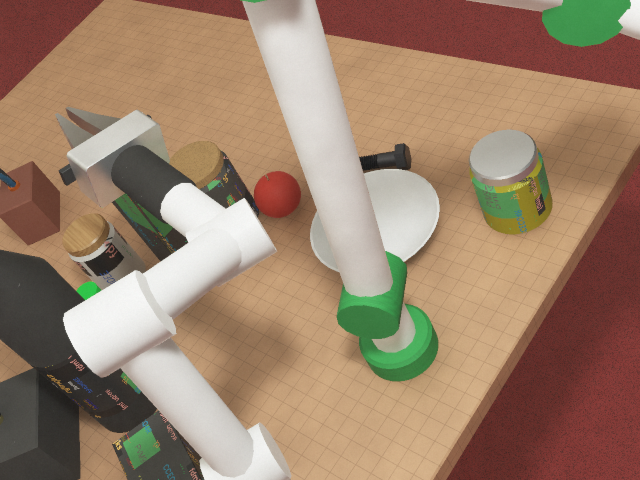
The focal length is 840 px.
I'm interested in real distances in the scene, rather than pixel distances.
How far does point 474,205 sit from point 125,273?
0.461 m

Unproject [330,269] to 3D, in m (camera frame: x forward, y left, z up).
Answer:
(1.030, -0.013, -0.036)

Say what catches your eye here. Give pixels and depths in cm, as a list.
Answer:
- bolt (388,159): 108.1 cm

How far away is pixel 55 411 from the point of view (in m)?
0.976

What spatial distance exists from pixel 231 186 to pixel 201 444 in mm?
489

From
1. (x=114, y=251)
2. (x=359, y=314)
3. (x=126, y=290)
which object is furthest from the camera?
(x=114, y=251)

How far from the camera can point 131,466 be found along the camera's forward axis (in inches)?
33.88

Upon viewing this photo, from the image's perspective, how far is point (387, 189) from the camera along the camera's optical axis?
1062mm

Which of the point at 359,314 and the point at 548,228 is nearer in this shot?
the point at 359,314

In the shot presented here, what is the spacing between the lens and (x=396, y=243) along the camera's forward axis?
1.013 m

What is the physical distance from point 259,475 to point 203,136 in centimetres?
73.1

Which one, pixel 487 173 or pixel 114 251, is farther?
pixel 114 251

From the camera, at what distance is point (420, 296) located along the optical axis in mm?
956

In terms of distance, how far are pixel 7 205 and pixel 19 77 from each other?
2.030 m

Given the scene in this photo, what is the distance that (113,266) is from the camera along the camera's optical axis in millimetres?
1088

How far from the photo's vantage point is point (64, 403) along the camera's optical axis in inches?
39.54

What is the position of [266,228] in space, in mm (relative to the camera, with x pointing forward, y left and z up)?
(1116, 71, 15)

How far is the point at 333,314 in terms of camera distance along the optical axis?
985 mm
